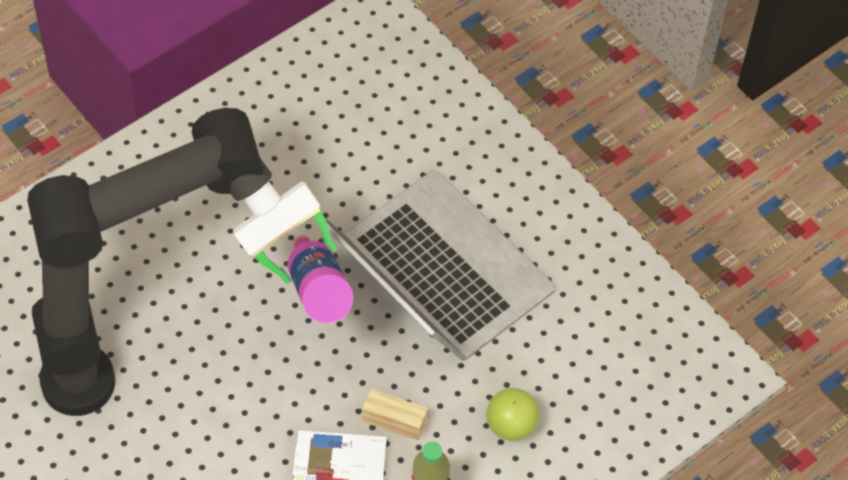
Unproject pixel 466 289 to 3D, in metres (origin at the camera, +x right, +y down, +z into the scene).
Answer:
(0.071, 0.082, 3.455)

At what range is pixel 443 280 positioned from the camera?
3463mm

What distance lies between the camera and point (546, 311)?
345.2 centimetres

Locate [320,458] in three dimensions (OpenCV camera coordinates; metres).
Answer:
(-0.163, 0.344, 3.282)

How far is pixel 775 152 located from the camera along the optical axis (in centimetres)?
465.5

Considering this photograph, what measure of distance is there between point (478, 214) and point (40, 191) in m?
0.872

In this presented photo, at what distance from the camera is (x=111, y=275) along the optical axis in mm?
3466

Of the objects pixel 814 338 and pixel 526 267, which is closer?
pixel 526 267

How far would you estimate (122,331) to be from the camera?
11.191 ft

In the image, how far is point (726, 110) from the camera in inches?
185.50

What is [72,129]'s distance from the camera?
15.212 ft

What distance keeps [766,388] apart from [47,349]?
115.4 centimetres

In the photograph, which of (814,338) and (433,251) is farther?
(814,338)

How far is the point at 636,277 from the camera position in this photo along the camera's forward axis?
3.491 meters

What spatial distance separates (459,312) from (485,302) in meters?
0.047

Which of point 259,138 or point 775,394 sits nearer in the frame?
point 775,394

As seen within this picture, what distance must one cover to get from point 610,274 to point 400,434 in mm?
463

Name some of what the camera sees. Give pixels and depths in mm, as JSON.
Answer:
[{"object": "laptop", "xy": [446, 265], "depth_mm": 3478}, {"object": "block", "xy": [394, 414], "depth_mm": 3296}]
